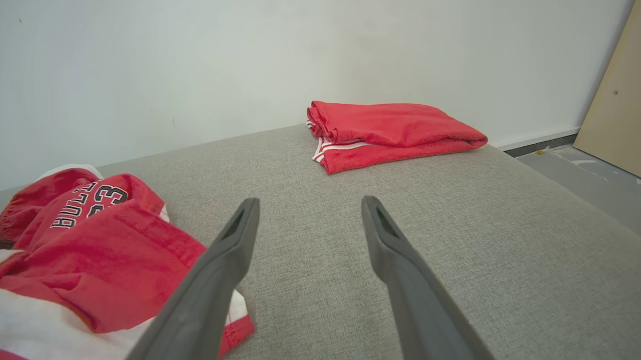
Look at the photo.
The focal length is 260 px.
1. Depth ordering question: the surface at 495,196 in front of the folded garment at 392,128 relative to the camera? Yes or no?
Yes.
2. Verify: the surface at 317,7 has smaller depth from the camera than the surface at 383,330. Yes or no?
No.
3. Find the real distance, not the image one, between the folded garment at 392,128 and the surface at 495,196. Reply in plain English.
~14.2 centimetres
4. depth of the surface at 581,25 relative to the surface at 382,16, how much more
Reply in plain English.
Close to 11.1 centimetres.
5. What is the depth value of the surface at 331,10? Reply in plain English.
Its depth is about 54.8 centimetres.
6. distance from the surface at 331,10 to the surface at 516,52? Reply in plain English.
51.8 centimetres or so.
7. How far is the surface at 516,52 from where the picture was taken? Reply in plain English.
Roughly 68.5 centimetres.
